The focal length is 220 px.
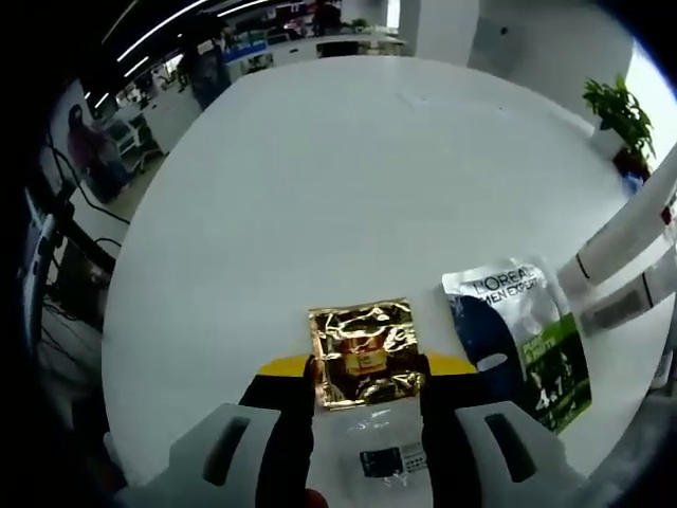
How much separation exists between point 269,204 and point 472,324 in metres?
0.186

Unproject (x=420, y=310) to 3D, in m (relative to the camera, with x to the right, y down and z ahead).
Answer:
(0.039, 0.032, 0.137)

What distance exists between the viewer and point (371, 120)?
25.8 centimetres

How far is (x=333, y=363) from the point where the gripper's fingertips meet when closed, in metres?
0.016

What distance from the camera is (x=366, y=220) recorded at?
0.172 metres

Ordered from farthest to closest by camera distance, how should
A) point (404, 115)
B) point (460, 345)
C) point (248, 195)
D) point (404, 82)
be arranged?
point (404, 82) > point (404, 115) > point (248, 195) > point (460, 345)

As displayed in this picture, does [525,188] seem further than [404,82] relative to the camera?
No

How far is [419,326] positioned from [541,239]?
156mm

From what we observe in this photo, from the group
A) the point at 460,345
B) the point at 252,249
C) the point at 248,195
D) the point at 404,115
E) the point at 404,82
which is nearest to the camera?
the point at 460,345

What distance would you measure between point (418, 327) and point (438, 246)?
6.4cm

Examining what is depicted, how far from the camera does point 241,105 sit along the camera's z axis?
0.333 m

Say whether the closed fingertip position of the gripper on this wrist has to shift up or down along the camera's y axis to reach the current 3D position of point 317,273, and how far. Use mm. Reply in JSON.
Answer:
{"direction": "up", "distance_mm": 42}

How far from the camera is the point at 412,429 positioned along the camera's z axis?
0.332ft

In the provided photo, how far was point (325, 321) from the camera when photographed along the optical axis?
0.438 ft

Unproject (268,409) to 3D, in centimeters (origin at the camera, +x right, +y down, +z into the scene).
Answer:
(-3.2, 5.2, 6.1)

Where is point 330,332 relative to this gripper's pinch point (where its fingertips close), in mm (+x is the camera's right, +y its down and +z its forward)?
(-15, -7, 5)

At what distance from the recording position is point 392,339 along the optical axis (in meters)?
0.127

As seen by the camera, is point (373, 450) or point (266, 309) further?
point (266, 309)

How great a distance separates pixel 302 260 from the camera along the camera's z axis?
0.511 feet

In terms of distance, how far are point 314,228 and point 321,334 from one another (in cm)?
8.2

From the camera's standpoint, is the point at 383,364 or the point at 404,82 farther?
the point at 404,82

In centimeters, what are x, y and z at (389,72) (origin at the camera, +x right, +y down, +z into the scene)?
(7.7, -48.2, 41.9)

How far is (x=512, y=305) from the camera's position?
0.131 metres

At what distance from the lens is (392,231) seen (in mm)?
167

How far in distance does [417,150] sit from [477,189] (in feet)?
0.261

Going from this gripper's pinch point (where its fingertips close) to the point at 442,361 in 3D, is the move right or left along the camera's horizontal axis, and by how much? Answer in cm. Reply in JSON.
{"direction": "right", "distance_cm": 4.0}

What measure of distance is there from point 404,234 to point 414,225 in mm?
12
